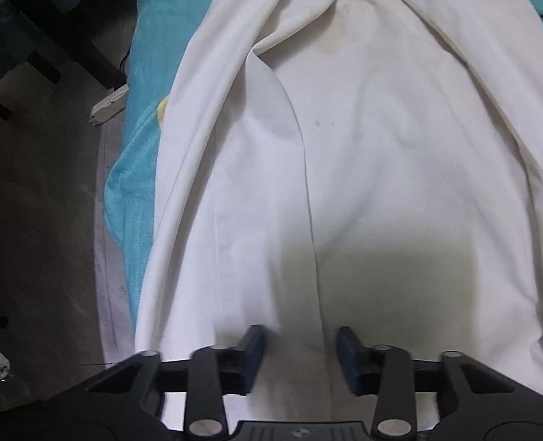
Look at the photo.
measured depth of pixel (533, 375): 12.9 cm.
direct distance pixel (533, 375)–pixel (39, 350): 108.6 cm.
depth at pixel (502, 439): 4.0 cm.
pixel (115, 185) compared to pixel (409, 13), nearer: Pixel (409, 13).
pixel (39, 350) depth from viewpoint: 72.2 cm.
